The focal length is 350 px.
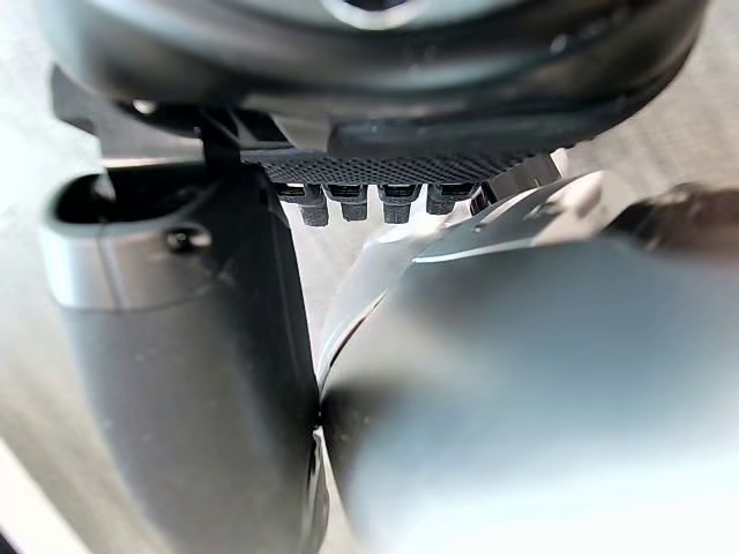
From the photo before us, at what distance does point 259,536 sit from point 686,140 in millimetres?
733

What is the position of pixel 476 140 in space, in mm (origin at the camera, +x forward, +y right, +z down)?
(59, 17, -24)

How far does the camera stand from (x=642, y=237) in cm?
7.0

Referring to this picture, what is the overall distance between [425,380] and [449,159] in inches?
1.83

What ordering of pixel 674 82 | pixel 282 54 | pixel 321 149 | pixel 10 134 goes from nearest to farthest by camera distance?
pixel 282 54
pixel 321 149
pixel 674 82
pixel 10 134

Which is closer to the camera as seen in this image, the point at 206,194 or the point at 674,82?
the point at 206,194

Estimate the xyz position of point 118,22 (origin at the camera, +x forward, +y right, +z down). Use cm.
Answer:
(3.9, -3.0, -3.0)

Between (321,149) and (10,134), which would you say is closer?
(321,149)

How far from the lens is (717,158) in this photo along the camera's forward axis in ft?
1.725

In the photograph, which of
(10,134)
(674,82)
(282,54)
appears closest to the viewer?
(282,54)

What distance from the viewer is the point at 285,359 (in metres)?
0.063

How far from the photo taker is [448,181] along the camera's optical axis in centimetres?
8.7

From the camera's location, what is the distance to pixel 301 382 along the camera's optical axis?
0.068 metres

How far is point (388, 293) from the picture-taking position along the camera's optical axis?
84 millimetres

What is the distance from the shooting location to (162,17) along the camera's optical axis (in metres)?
0.039

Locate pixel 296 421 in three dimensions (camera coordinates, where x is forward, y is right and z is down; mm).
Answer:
(67, -15, 27)

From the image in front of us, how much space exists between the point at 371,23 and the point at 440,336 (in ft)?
0.173

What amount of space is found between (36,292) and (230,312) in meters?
1.174

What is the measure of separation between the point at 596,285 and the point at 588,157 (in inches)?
24.21

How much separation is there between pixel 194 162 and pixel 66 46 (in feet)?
0.062

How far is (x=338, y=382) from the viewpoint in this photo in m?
0.077

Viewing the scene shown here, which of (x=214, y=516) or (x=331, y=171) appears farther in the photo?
(x=331, y=171)

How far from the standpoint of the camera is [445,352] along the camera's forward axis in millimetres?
68
